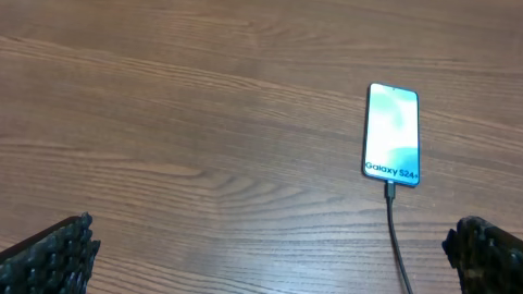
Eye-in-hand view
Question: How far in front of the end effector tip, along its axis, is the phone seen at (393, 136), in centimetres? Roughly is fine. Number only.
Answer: 36

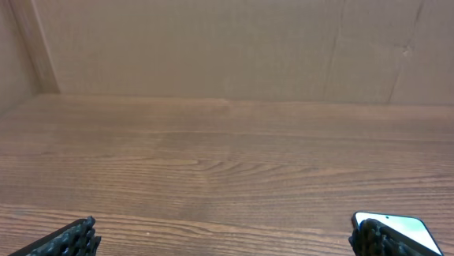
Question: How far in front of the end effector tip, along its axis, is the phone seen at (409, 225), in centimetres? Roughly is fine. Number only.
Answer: 15

